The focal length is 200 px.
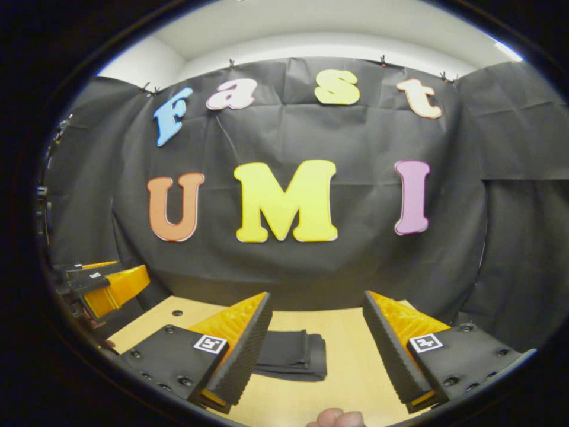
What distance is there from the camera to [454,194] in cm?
46.7

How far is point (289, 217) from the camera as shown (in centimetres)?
53.7

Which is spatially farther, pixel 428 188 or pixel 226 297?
pixel 226 297

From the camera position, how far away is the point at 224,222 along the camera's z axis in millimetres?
570

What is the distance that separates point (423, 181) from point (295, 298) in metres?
0.597

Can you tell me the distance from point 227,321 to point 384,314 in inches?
3.93

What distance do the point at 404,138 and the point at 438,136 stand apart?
16.1cm

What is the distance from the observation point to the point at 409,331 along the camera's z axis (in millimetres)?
67

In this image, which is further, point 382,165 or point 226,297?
point 226,297

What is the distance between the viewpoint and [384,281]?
0.522 metres

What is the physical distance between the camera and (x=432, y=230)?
0.490m

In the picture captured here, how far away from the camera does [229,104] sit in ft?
1.790

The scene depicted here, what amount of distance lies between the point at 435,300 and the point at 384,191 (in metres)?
0.546

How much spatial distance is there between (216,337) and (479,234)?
0.875 metres

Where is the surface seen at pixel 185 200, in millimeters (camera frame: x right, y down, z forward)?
(-327, -50, 568)

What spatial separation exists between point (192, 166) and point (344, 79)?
0.620 m

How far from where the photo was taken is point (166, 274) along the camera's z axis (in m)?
0.584

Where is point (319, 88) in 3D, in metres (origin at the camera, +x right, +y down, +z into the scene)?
(0.093, -0.481, 0.510)

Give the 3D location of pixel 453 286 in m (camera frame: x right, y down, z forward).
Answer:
(0.642, 0.331, 0.473)

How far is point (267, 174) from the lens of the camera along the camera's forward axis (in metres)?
0.534
